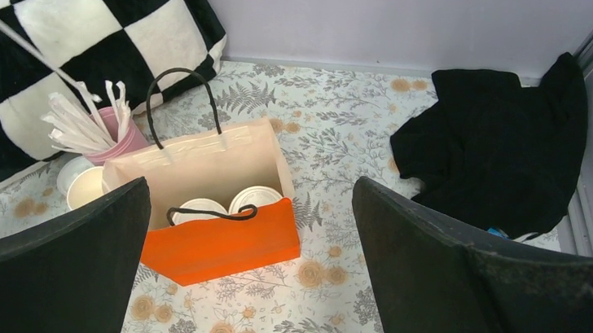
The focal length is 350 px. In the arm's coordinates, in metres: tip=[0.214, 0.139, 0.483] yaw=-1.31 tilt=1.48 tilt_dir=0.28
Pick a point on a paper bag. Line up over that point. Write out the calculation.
Paper bag: at (209, 164)
Going straight down, the gripper lands at: (304, 328)
Error right in the picture ≈ -0.110 m
Error up in the picture ≈ 0.189 m
Picture right, in the arm's axes = (cos(yaw), sin(yaw)) = (cos(-1.31), sin(-1.31)) = (0.258, -0.966)
Picture up, in the arm's axes = (-sin(yaw), cos(yaw)) = (0.966, 0.258)
Move = error right * picture right + error up * picture up = -0.110 * (0.258, -0.966) + 0.189 * (0.966, 0.258) = (0.154, 0.155) m
Goal = tip + move = (0.214, 0.139) + (0.154, 0.155) = (0.368, 0.294) m
Length of the move = sqrt(0.154^2 + 0.155^2) = 0.218 m
Lined up to begin with (within 0.02 m)? 0.218 >= 0.02, so no
